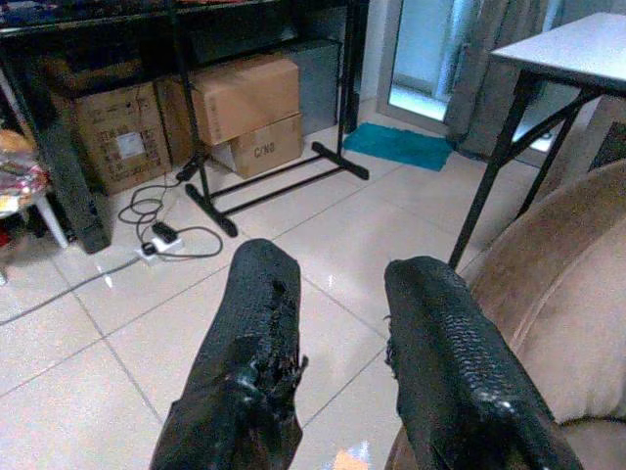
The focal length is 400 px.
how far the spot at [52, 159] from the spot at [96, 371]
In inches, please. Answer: 22.4 inches.
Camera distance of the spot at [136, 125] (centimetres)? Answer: 142.8 centimetres.
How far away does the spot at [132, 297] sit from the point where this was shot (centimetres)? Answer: 112.6 centimetres.
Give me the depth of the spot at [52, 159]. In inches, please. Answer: 41.7 inches.
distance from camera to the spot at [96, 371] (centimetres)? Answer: 95.7 centimetres.
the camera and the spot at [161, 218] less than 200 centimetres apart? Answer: Yep.
